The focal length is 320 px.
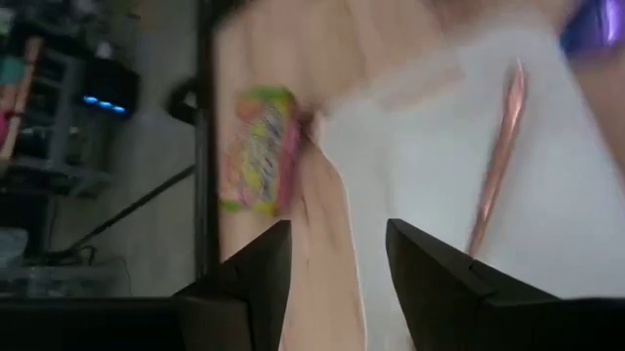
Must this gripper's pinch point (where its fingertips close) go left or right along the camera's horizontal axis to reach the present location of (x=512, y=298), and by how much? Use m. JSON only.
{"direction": "right", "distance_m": 0.026}

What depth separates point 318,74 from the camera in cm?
36.1

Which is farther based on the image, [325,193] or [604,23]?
[325,193]

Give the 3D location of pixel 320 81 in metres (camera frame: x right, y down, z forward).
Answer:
(0.007, -0.110, 0.356)

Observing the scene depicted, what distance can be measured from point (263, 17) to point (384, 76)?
0.26m

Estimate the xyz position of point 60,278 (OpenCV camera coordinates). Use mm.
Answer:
(-1977, 776, 2429)

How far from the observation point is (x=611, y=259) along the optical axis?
0.17 metres

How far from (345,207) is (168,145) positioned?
256.0cm

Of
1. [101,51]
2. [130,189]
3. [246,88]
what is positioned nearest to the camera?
[246,88]

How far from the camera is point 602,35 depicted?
190 millimetres

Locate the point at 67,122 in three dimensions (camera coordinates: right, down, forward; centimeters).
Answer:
(-223.5, -51.1, 283.3)

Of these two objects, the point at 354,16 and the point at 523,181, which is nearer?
the point at 523,181

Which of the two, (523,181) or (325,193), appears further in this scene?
(325,193)

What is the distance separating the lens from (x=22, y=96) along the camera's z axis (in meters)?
2.59

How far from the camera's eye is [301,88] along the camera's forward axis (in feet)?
1.23

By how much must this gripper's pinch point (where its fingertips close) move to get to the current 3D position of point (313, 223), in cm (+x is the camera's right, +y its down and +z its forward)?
(-1.1, 2.6, 20.6)

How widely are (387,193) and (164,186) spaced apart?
8.180 ft

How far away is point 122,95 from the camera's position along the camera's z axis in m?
3.09

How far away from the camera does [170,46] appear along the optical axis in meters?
2.88

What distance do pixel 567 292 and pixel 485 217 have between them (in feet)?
0.19

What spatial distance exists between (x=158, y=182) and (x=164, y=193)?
0.14m

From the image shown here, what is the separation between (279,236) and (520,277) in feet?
0.58

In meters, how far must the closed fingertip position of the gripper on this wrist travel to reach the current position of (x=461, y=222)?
0.15

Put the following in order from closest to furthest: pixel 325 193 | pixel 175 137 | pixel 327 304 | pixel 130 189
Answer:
1. pixel 327 304
2. pixel 325 193
3. pixel 175 137
4. pixel 130 189

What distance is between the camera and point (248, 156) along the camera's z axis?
0.34 metres

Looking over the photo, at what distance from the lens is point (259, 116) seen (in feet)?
1.11

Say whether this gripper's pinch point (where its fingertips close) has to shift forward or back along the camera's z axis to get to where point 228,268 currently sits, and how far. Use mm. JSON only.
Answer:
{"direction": "back", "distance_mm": 40}
